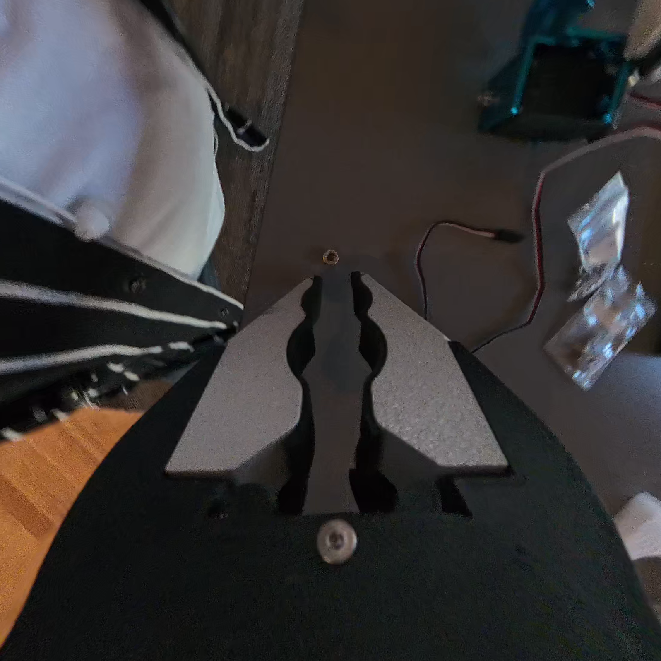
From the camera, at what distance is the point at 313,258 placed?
155 millimetres

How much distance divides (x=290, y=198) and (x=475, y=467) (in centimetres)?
12.9

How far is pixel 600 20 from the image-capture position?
0.159 meters

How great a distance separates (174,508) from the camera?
0.201 feet

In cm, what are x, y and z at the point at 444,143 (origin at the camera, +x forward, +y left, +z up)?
(15.6, -5.7, 9.3)

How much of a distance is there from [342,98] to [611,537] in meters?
0.171

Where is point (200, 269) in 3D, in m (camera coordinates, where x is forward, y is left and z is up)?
(0.281, 0.108, 0.053)

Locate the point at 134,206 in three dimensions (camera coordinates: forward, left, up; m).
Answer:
(0.168, 0.098, 0.064)

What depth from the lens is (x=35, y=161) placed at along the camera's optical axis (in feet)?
0.400

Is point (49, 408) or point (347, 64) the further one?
point (49, 408)

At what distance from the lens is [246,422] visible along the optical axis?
0.075 m

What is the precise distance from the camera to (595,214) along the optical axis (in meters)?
0.155

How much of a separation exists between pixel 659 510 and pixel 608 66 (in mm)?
253

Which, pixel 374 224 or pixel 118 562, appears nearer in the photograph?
pixel 118 562

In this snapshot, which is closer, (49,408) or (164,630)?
(164,630)

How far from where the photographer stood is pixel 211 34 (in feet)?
3.257

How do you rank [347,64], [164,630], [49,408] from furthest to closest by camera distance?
[49,408], [347,64], [164,630]

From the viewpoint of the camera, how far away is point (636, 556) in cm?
21.2

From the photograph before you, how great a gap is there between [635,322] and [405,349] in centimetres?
18.9

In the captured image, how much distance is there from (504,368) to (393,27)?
0.180m

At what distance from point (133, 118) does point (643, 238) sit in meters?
0.284

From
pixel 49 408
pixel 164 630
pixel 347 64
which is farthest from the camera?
pixel 49 408

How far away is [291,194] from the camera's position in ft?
0.486
